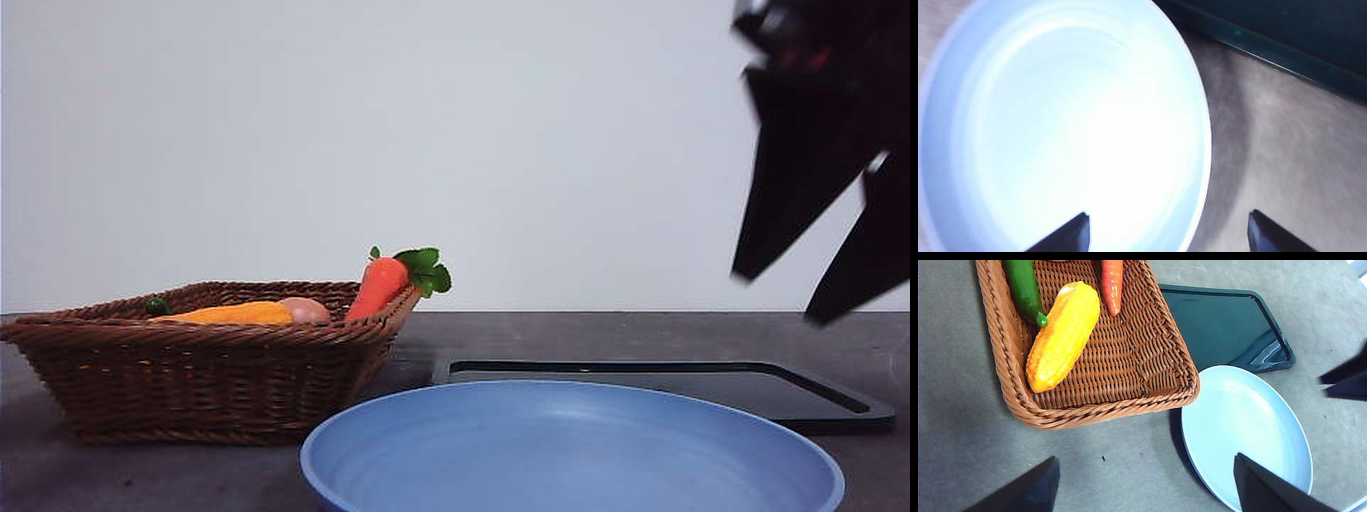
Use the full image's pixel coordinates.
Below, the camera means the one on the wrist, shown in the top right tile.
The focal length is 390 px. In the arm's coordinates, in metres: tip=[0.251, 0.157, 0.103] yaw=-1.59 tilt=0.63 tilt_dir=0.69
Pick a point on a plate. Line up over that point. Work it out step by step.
Plate: at (962, 80)
Spot straight below the gripper: (1237, 202)
Gap right in the image ~ -0.176 m
Gap up in the image ~ 0.072 m
Image right, in the arm's axes = (cos(yaw), sin(yaw)) = (cos(-1.59), sin(-1.59)) = (-0.019, -1.000)
Image up, in the arm's axes = (-sin(yaw), cos(yaw)) = (1.000, -0.019)
Move = gap right * image right + gap up * image up = -0.176 * (-0.019, -1.000) + 0.072 * (1.000, -0.019) = (0.075, 0.175) m
New position = tip + move = (0.251, 0.157) + (0.075, 0.175) = (0.326, 0.332) m
Length of the move = sqrt(0.075**2 + 0.175**2) = 0.190 m
Lined up already (within 0.02 m)? 0.190 >= 0.02, so no
